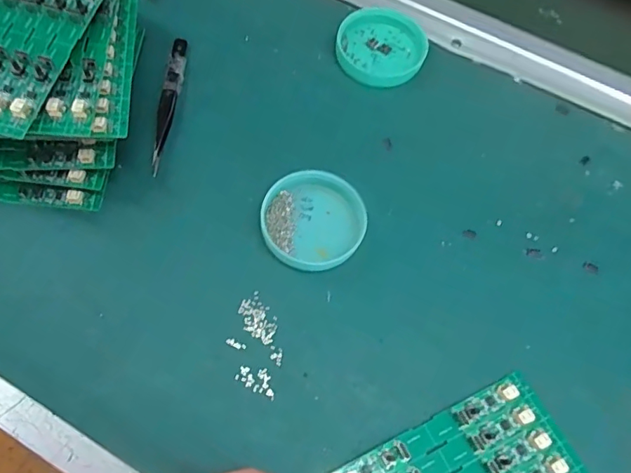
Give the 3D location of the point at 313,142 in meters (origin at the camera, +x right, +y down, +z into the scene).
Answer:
(-0.003, -0.066, 0.346)

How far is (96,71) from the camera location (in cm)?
28.5

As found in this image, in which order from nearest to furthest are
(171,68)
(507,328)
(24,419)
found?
(24,419) → (507,328) → (171,68)

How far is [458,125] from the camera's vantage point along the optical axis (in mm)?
370

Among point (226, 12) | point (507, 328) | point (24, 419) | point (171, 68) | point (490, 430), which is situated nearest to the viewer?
point (24, 419)

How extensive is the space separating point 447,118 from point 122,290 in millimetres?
259

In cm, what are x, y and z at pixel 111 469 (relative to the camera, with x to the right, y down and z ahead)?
(-10.6, 12.1, 23.8)

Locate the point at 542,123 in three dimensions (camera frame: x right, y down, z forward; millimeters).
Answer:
(164, -82, 379)

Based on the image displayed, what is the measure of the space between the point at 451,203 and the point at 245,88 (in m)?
0.17

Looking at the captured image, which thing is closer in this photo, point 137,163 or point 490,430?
point 490,430

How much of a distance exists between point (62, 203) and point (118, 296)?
0.08 m

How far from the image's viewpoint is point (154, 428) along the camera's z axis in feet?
0.83

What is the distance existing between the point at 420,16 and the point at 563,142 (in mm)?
150

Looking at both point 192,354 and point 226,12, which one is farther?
point 226,12

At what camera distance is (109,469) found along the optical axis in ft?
0.78

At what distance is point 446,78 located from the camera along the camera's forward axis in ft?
1.26

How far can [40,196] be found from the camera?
11.77 inches

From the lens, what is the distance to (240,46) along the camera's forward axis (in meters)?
0.38

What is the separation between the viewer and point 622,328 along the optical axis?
1.034ft

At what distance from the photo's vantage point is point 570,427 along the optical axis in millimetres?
284

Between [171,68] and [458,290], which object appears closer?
[458,290]

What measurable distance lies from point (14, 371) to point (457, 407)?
248 mm

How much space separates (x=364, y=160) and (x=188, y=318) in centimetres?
16.3
